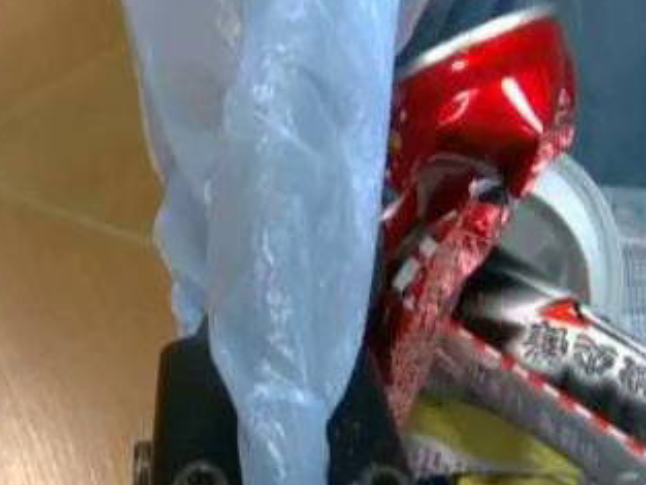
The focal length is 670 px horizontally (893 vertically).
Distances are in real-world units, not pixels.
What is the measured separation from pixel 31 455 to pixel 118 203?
137 millimetres

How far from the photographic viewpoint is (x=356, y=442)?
10.5 cm

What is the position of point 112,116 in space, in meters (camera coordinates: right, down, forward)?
(-0.146, -0.066, 0.459)

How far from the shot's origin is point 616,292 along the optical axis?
0.221 m

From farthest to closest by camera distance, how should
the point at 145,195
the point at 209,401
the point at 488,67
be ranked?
the point at 145,195 > the point at 488,67 > the point at 209,401

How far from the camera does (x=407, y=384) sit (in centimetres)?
16.6

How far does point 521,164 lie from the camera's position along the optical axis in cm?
15.3

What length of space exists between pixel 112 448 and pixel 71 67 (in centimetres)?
20.7

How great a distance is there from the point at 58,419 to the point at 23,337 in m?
0.046

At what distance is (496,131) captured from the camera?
14.7 cm

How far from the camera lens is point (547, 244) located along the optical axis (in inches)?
8.58

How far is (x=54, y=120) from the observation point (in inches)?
17.61

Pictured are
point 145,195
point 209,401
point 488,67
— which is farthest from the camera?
point 145,195

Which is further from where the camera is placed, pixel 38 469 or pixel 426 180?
pixel 38 469

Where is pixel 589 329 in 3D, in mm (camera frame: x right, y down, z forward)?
(62, 16, 172)

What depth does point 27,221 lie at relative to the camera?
42.0 cm

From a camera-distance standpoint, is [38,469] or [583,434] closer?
[583,434]

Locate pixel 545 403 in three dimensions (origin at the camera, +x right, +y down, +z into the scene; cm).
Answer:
(5.1, 2.9, 16.8)

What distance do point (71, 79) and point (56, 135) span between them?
0.035 meters

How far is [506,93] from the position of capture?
14.5cm

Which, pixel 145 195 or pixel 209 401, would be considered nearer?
pixel 209 401
